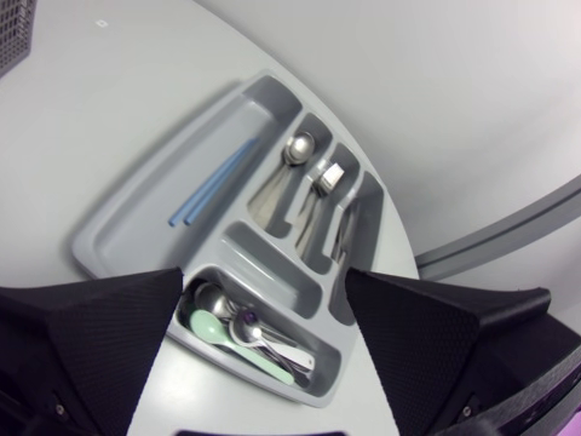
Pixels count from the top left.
**Question:** How far from the camera would you say the pale green spoon seen at (211, 326) is? Measure in cm.
**Answer:** 21.0 cm.

**Question:** What's the camera's distance to the metal spoon seen at (297, 148)? Measure in cm.
**Answer:** 39.6 cm.

**Question:** what depth is the spot at (36, 138) at
Measure in cm.
**Answer:** 17.3 cm.

**Question:** How far off is the pale green spoon seen at (211, 326) from the metal spoon seen at (297, 148)? Measure in cm.
**Answer:** 27.8 cm.

**Question:** What distance separates the spot at (36, 138) from the spot at (260, 260)? Measure in cm.
**Answer:** 26.6 cm.

**Question:** Tell me the distance from the camera to the spot at (80, 22). Measure in cm.
**Answer:** 23.7 cm.

**Question:** Need depth of the spot at (354, 72) from the camera. Measure in cm.
**Answer:** 52.3 cm.

**Question:** If I drew a straight line from the spot at (248, 120) to the spot at (414, 182), how long would it be? Measure in cm.
**Answer:** 50.6 cm.

